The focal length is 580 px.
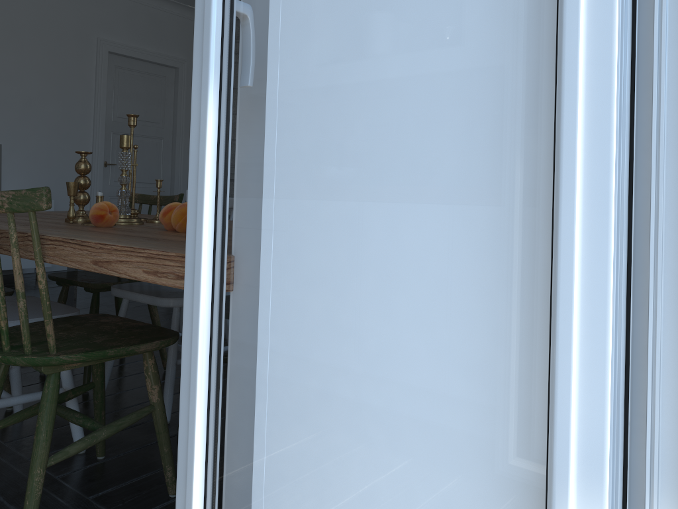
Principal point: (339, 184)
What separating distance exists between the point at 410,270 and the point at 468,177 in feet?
10.2

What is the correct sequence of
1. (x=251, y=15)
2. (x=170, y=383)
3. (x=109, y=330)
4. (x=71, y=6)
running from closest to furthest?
(x=109, y=330) → (x=170, y=383) → (x=71, y=6) → (x=251, y=15)

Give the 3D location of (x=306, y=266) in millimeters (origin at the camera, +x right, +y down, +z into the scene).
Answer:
(-904, 2255, 16084)

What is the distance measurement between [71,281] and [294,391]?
44.4ft

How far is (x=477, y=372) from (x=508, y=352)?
1.04 metres

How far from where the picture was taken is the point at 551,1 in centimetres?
1588

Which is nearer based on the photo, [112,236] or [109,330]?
[112,236]

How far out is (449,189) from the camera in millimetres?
16823

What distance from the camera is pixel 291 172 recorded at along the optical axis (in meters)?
16.2

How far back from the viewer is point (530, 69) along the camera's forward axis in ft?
53.6

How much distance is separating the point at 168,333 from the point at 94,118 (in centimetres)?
524

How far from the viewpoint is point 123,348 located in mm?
1422

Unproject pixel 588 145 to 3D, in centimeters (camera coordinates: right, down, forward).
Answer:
(21, -3, 49)

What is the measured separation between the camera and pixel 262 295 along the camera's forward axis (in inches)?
609

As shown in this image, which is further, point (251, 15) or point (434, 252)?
point (434, 252)

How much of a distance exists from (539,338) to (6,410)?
51.4 feet

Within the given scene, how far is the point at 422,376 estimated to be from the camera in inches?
624

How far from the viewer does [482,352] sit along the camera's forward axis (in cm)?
1602

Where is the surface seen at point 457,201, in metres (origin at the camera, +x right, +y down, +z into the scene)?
(3.42, 0.49, 16.79)

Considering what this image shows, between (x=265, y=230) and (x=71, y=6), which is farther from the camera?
(x=265, y=230)

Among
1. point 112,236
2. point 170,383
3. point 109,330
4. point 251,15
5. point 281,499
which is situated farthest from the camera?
point 251,15

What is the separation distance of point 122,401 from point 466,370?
586 inches

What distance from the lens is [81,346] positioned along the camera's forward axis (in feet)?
4.64
